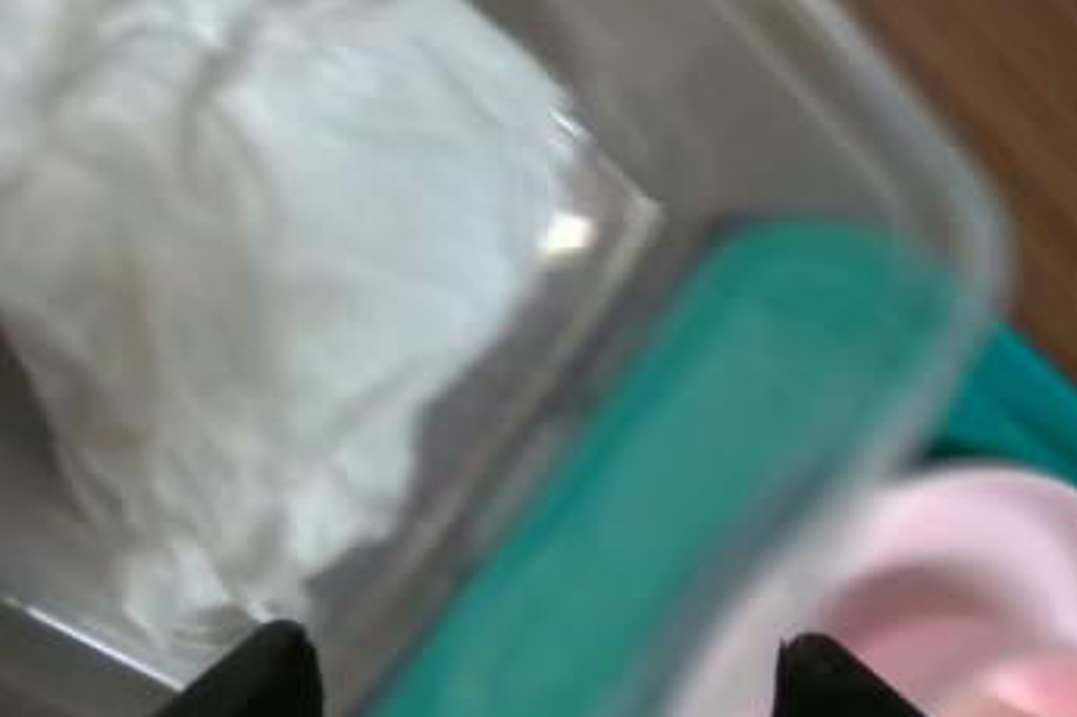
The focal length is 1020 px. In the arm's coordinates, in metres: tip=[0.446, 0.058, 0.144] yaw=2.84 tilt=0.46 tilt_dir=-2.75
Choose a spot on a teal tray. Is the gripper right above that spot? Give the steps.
Teal tray: pixel (1025, 421)
Going straight down, the gripper lands at: (330, 382)
Offset right in the image ≈ 0.213 m
Offset up in the image ≈ -0.033 m
Image right, in the arm's axes = (cos(yaw), sin(yaw)) = (cos(2.84), sin(2.84)) = (-0.955, 0.297)
Image up, in the arm's axes = (-sin(yaw), cos(yaw)) = (-0.297, -0.955)
Move = offset right × image right + offset up × image up = 0.213 × (-0.955, 0.297) + (-0.033) × (-0.297, -0.955) = (-0.194, 0.095) m
New position = tip + move = (0.446, 0.058) + (-0.194, 0.095) = (0.252, 0.153) m
Distance to move = √((-0.194)² + 0.095²) = 0.216 m
Lined up (within 0.02 m)? 0.216 ≥ 0.02, so no
